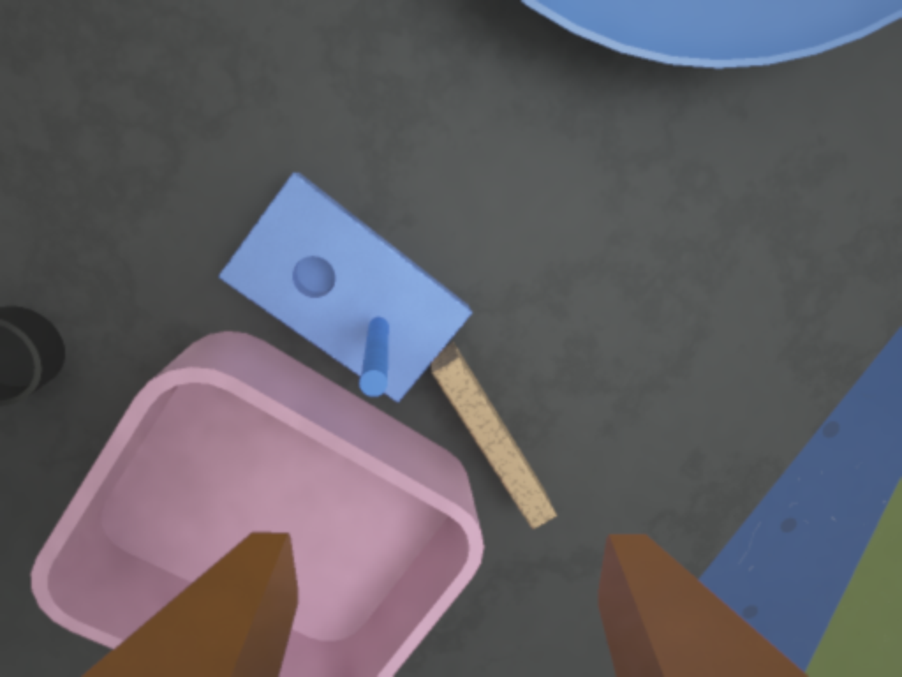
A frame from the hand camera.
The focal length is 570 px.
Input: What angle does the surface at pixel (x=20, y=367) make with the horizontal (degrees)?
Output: roughly 0°
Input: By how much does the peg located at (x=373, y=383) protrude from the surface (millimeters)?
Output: roughly 55 mm
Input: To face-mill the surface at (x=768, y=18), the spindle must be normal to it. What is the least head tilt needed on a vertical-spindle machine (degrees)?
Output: roughly 36°
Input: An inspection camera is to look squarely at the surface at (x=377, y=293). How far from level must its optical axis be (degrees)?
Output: roughly 90°
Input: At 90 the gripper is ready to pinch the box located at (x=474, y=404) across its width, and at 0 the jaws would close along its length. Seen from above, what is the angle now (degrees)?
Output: roughly 59°
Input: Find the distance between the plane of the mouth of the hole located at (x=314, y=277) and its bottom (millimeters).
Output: roughly 10 mm
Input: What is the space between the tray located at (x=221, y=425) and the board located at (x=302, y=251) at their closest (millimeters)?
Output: roughly 11 mm
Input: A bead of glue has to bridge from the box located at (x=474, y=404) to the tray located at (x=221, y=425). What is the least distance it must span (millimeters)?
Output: roughly 13 mm
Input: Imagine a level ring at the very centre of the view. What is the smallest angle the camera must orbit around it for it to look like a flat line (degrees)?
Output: roughly 72°
